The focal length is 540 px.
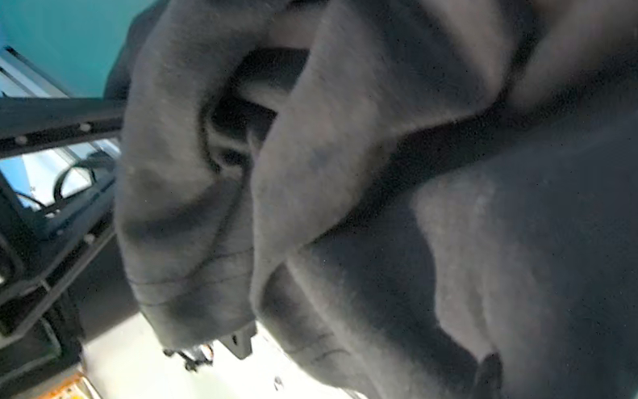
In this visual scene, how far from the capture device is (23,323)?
0.201 m

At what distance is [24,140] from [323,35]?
98 millimetres

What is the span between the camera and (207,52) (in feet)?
0.563

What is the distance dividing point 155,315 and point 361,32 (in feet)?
0.428

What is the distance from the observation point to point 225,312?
8.95 inches

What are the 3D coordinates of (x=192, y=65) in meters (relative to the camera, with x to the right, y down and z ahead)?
(-0.035, -0.037, 0.174)

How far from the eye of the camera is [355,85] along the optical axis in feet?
0.454

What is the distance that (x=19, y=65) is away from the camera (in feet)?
1.925

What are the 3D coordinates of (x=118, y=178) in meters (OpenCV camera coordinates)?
(-0.057, -0.008, 0.197)

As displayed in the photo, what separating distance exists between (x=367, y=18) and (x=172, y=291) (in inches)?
4.78

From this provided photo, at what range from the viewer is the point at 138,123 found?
0.616 feet

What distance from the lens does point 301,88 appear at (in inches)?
5.96

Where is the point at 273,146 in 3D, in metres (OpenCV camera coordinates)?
(-0.011, -0.014, 0.158)

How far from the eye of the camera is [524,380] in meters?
0.079

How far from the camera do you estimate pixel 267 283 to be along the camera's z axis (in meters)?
0.179
